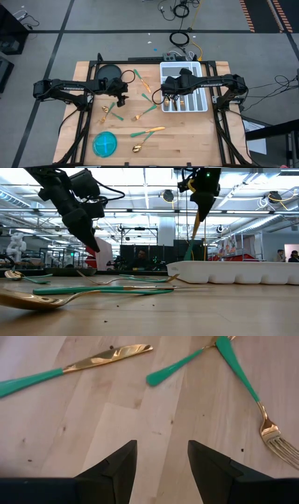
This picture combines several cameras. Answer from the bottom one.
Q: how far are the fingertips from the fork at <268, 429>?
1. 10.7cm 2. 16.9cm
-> 2
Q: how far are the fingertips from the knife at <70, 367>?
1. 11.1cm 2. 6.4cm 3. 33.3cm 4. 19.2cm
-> 4
